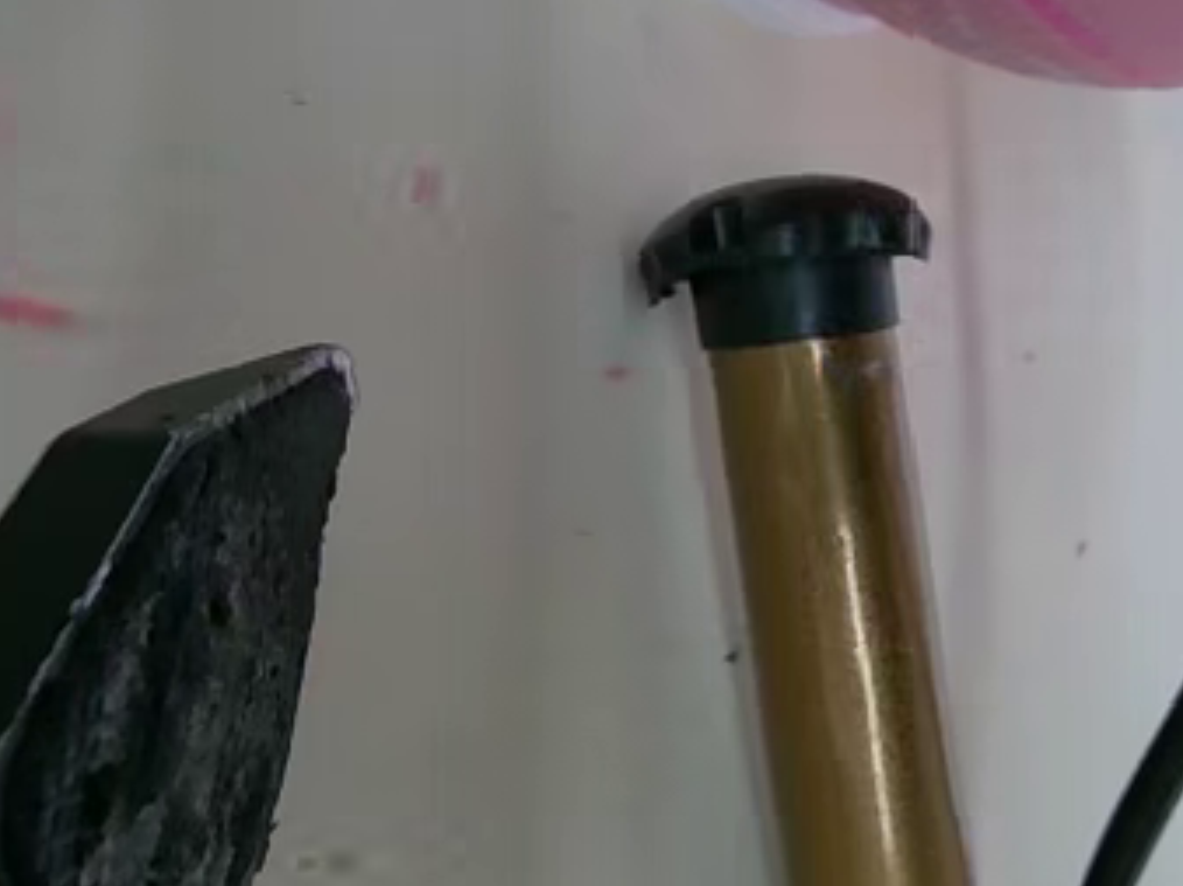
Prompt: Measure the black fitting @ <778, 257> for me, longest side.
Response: 1.8 inches

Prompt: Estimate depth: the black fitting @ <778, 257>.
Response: 8.2 inches

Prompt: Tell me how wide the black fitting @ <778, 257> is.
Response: 1.0 inches

